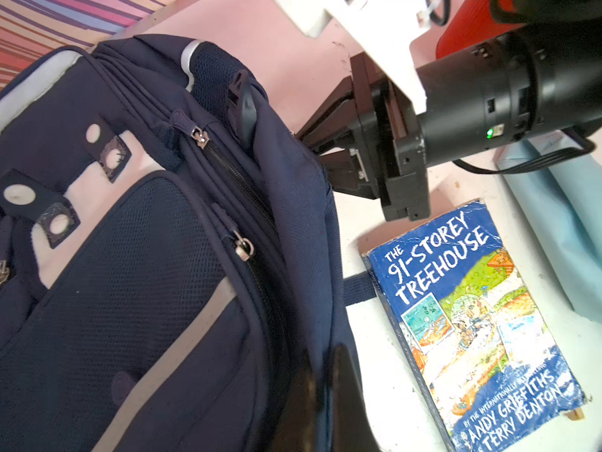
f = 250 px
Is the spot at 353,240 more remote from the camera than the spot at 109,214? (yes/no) yes
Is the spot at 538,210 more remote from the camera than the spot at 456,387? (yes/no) yes
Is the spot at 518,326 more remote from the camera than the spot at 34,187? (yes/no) yes
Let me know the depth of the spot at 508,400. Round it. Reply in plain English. The range from the camera to the spot at 508,400 is 22 centimetres.
